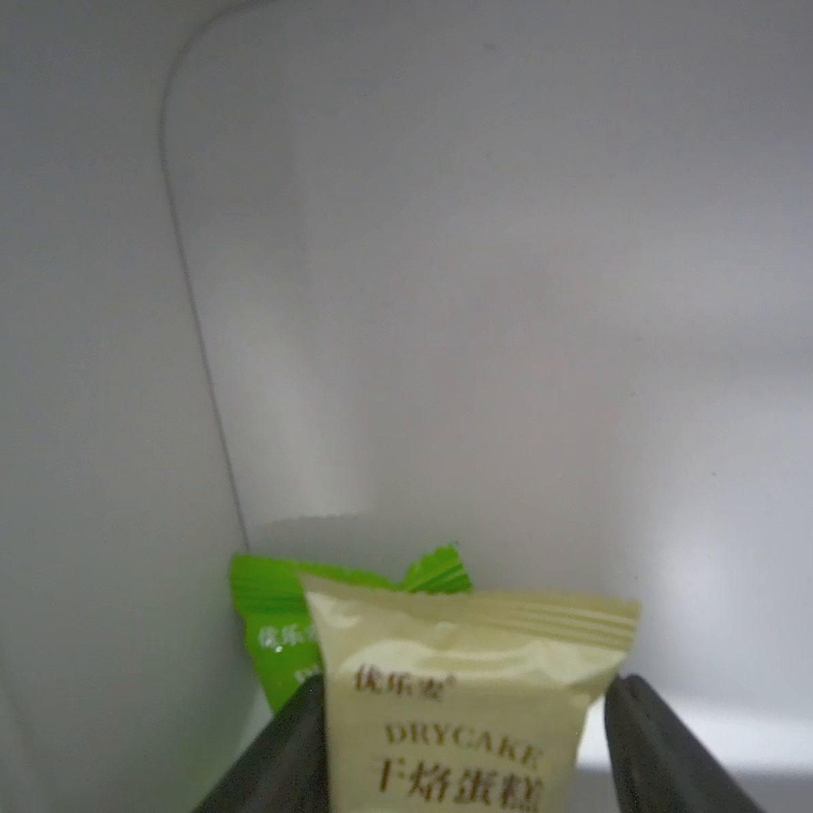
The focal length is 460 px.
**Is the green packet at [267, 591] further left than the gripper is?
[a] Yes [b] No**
[a] Yes

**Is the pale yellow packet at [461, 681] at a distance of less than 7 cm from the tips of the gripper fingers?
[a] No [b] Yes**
[b] Yes

